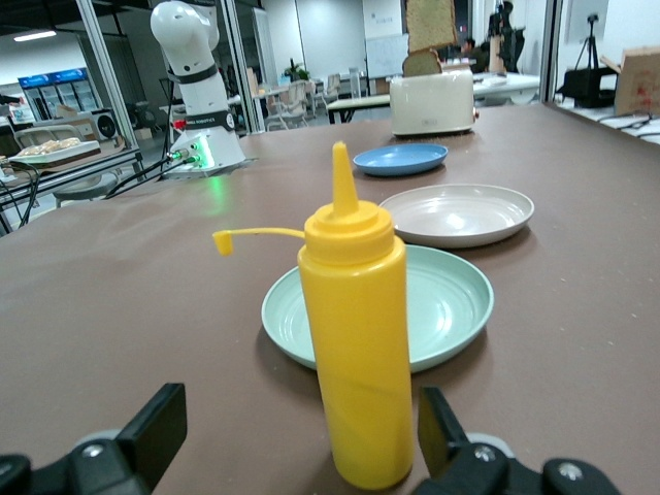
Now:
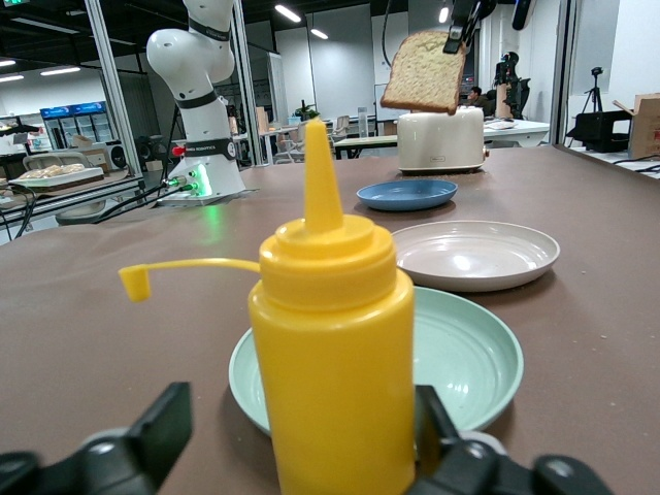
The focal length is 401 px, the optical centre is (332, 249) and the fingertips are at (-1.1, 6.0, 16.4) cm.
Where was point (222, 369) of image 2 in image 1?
[253, 317]
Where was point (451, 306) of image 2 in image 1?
[438, 260]
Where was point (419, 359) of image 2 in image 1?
[412, 303]
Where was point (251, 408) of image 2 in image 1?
[283, 343]
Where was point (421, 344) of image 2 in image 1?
[414, 292]
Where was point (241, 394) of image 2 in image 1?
[273, 332]
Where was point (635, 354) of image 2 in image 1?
[585, 292]
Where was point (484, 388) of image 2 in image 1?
[464, 320]
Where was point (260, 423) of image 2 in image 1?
[294, 352]
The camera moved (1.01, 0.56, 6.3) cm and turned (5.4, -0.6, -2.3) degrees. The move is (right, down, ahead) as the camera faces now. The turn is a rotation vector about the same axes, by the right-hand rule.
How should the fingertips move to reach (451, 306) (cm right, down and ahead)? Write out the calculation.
In image 1: (438, 260)
Lens distortion: small
Corrected for the turn = (438, 260) rotated by (-5.4, 0.6, 2.3) degrees = (442, 303)
Shift in x = 442 - 451 = -9 px, too small to triangulate
Estimated depth ≈ 33.4 cm
Right of the camera = (x - centre x) · depth / focal length = (451 - 332) · 33.4 / 401 = 9.9 cm
Down from the camera = (y - centre y) · depth / focal length = (306 - 249) · 33.4 / 401 = 4.7 cm
Offset = (right, down, depth) - fingertips = (9.9, 4.7, 33.4) - (-1.1, 6.0, 16.4) = (11.0, -1.3, 17.0) cm
Between the fingers? no
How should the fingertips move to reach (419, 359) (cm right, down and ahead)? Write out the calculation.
In image 1: (412, 303)
Lens distortion: small
Corrected for the turn = (412, 303) rotated by (-5.4, 0.6, 2.3) degrees = (415, 346)
Shift in y = 346 - 359 = -13 px
Pixels from centre = 346 - 249 = 97 px
Depth = (focal length · move down - pixels from centre · move ahead) / shift = (401 · 0.56 - 97 · 6.3) / (-13) = (224.56 - 611.1) / (-13) = -386.54 / (-13) = 29.7 cm
Right of the camera = (x - centre x) · depth / focal length = (419 - 332) · 29.7 / 401 = 6.4 cm
Down from the camera = (y - centre y) · depth / focal length = (359 - 249) · 29.7 / 401 = 8.1 cm
Offset = (right, down, depth) - fingertips = (6.4, 8.1, 29.7) - (-1.1, 6.0, 16.4) = (7.5, 2.1, 13.3) cm
Between the fingers? no
